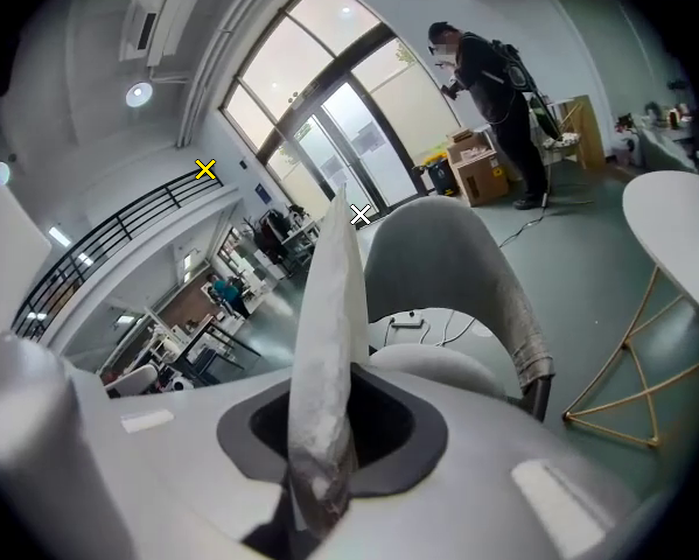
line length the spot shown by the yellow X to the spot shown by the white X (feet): 13.7
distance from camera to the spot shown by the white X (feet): 11.0
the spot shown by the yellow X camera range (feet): 10.7
